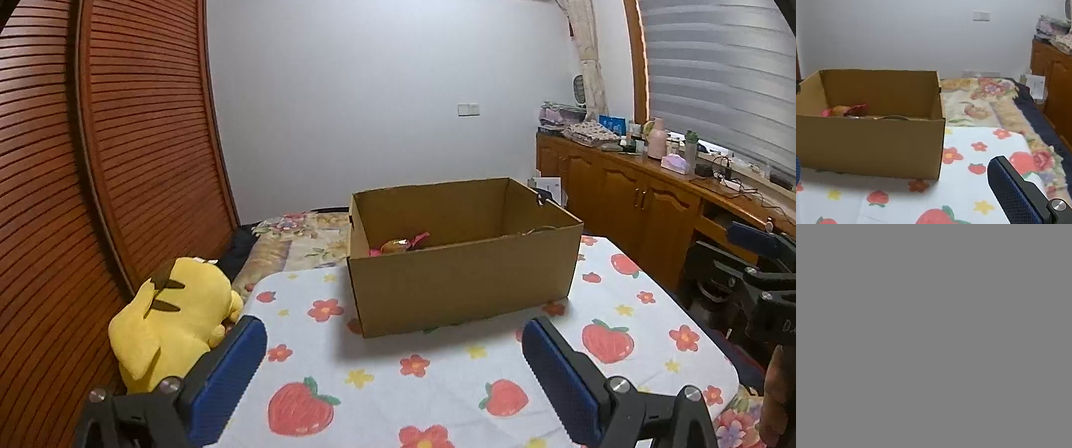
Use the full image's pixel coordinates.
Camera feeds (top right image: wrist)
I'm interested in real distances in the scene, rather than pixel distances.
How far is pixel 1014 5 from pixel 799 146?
2236 mm

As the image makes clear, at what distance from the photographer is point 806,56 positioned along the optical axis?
6.966 ft

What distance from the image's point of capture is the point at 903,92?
544 millimetres

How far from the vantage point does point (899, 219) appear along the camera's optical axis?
30.1cm

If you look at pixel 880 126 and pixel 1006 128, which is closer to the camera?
pixel 880 126

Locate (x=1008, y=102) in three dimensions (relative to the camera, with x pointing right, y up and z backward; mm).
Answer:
(450, 49, -1303)

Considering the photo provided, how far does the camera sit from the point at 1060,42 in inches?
63.03

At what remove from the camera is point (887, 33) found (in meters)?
2.067

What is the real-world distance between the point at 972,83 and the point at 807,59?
181.2cm

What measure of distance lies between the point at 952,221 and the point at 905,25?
2.017 m

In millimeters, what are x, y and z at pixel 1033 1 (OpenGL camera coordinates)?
(1068, 1077, -1946)

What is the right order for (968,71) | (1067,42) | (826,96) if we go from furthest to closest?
(968,71) → (1067,42) → (826,96)

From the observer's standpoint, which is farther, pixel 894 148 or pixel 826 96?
pixel 826 96

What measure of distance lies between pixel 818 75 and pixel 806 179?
279mm

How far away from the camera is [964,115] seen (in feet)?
3.789

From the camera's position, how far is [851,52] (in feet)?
6.994

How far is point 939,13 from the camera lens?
6.562ft
